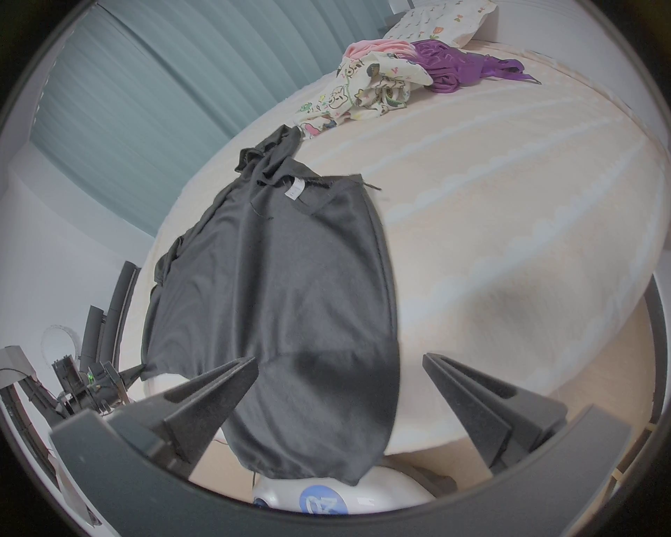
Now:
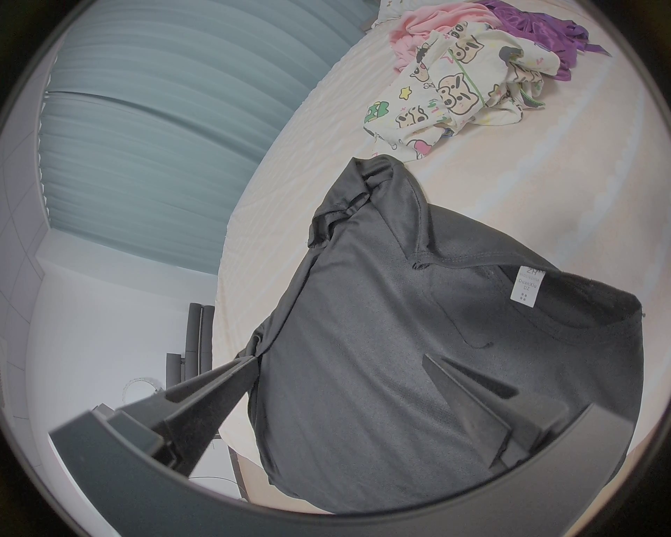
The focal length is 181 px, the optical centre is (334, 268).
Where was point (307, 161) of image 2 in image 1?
[259, 140]
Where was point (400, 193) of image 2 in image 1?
[286, 152]
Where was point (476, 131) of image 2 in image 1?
[349, 123]
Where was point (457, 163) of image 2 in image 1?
[327, 139]
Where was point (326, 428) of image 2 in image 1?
[187, 314]
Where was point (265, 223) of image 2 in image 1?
[212, 182]
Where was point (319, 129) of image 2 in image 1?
[279, 120]
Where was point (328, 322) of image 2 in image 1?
[217, 233]
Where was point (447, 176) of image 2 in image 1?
[317, 145]
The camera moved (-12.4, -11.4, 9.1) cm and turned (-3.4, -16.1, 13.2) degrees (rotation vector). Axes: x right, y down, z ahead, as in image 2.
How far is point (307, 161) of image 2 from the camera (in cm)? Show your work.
Match in image 1: (259, 140)
Lens distortion: too large to triangulate
Depth by eye ≈ 43.8 cm
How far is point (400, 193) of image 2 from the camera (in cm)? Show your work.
Match in image 1: (286, 152)
Lens distortion: too large to triangulate
Depth by eye ≈ 18.6 cm
